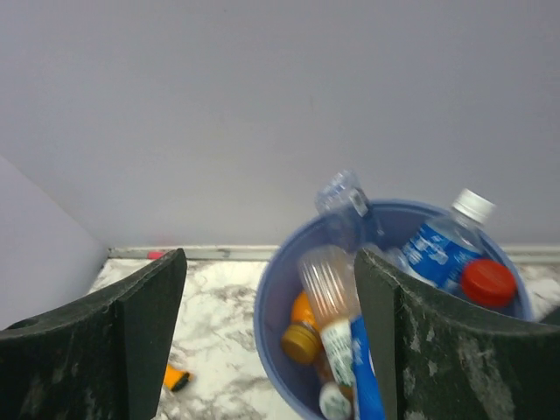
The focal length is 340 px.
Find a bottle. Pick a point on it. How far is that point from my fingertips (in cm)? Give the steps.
Where the fingertips would meet: pixel (269, 257), depth ~ 14.9 cm
Bottle: pixel (446, 244), depth ~ 31.0 cm
Ahead = object depth - fingertip depth = 31.0 - 14.9 = 16.1 cm
Right of the fingertips ~ 15.5 cm
Down from the fingertips ~ 1.0 cm
Total distance = sqrt(ahead**2 + right**2 + down**2) = sqrt(16.1**2 + 15.5**2 + 1.0**2) = 22.4 cm
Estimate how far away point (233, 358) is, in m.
0.61
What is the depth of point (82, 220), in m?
0.84
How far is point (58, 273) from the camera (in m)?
0.80
